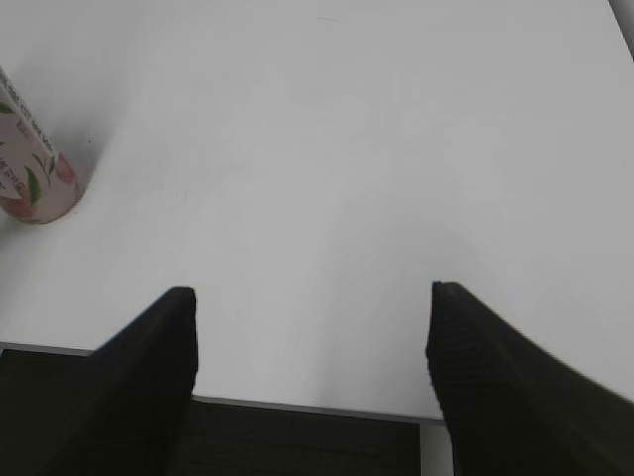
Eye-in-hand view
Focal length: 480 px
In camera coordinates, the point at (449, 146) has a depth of 0.46 metres.
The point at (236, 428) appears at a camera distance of 1.13 metres.
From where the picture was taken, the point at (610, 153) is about 0.45 metres away.
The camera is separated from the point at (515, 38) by 0.55 metres.
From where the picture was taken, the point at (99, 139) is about 0.48 metres away.
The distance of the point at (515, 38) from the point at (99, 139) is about 0.46 metres.
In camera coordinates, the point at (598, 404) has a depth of 0.07 metres.
